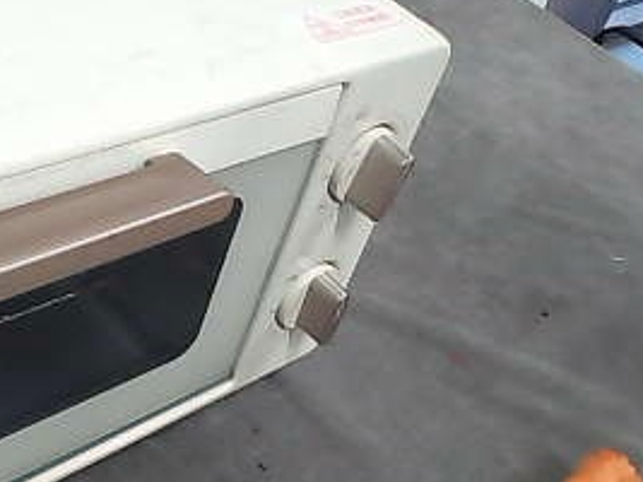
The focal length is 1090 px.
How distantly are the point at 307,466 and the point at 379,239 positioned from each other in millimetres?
206

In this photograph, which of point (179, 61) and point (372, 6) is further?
point (372, 6)

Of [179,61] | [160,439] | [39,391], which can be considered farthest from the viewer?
[160,439]

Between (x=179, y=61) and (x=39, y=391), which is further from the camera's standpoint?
(x=39, y=391)

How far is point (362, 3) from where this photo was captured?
45.0cm

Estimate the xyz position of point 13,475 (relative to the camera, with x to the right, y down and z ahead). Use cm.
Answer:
(-12.3, 9.4, 42.5)

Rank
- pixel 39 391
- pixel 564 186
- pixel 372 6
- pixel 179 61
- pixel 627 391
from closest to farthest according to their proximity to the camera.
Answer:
1. pixel 179 61
2. pixel 39 391
3. pixel 372 6
4. pixel 627 391
5. pixel 564 186

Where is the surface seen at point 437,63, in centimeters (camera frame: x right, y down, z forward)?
(4.7, -7.1, 45.6)

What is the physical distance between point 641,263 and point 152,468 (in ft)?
1.384

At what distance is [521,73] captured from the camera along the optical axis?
0.952 m

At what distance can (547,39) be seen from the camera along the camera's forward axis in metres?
1.024

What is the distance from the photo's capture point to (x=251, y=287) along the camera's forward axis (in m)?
0.468

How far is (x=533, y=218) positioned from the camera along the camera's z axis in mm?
778

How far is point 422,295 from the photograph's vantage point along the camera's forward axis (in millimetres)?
667

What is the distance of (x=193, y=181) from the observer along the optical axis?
13.56 inches

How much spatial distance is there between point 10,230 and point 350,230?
21.5 centimetres

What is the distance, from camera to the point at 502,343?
25.83 inches

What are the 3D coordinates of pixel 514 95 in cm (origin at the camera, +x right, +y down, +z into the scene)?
(15.7, -11.8, 91.8)

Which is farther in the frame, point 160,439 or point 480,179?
point 480,179

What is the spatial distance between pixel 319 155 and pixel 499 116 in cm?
47.4

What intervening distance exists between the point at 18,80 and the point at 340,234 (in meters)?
0.191

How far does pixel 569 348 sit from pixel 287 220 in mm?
286

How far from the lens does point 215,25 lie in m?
0.399
